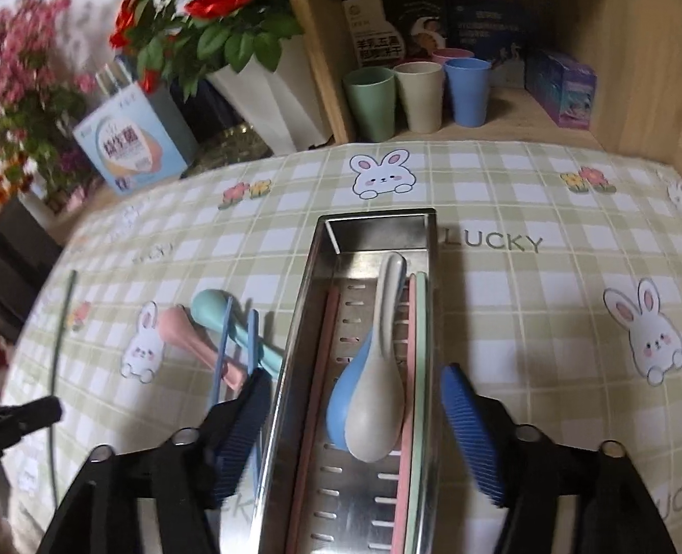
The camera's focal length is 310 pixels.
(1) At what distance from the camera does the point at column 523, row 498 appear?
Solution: 4.7 cm
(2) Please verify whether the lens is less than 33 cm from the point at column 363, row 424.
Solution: yes
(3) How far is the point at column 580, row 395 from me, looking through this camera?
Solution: 15.8 cm
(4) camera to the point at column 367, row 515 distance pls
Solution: 15.2 cm
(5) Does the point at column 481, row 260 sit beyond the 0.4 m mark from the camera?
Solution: no
